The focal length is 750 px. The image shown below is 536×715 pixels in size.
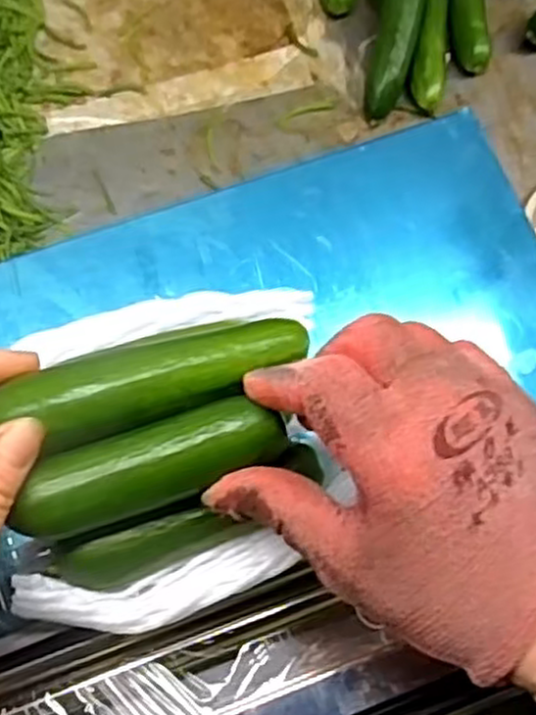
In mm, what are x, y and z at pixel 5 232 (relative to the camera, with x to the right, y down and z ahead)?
(-189, -89, 546)

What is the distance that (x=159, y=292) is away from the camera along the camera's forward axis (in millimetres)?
374

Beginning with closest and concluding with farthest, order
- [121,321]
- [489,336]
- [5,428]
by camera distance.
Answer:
[5,428]
[121,321]
[489,336]

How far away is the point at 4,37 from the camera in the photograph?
0.604 meters

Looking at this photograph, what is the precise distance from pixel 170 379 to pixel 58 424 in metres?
0.045

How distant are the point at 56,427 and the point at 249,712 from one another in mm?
147

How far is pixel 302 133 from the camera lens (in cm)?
61.2

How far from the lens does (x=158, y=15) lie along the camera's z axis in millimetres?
641

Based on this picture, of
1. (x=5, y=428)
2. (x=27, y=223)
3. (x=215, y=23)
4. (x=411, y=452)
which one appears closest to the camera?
(x=411, y=452)

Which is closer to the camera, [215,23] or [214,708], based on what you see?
[214,708]

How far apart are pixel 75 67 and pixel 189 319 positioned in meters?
0.363

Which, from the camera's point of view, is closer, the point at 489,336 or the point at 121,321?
the point at 121,321

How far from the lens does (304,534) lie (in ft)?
0.865

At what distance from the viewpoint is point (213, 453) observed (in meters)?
0.275

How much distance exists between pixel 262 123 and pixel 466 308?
0.297 m

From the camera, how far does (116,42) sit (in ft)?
2.054

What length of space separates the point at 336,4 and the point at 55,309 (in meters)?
0.402

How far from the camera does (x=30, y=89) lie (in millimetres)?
598

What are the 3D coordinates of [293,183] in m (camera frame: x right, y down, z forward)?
(0.012, -0.086, 0.394)

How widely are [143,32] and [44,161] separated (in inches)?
5.45

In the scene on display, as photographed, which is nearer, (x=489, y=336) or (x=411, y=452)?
(x=411, y=452)

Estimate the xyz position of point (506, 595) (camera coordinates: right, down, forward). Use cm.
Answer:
(7.6, 7.6, 23.8)

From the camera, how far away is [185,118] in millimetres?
607
